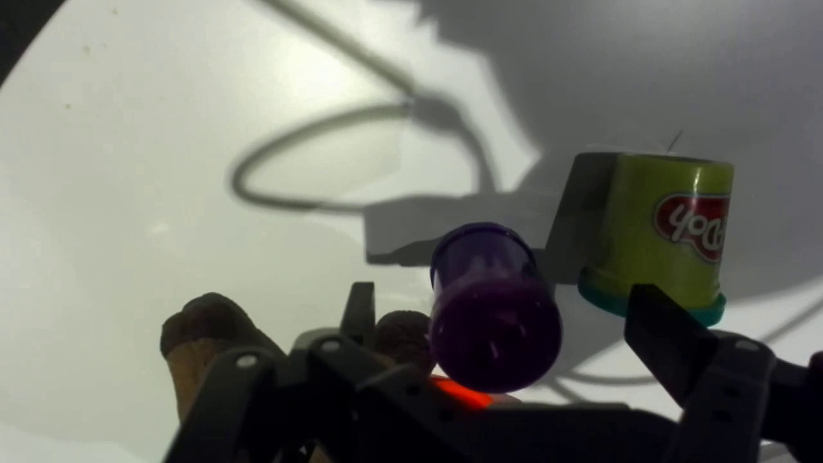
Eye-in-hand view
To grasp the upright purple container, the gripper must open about 4.3 centimeters.
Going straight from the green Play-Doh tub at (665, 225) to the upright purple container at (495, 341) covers 7.1 centimeters.
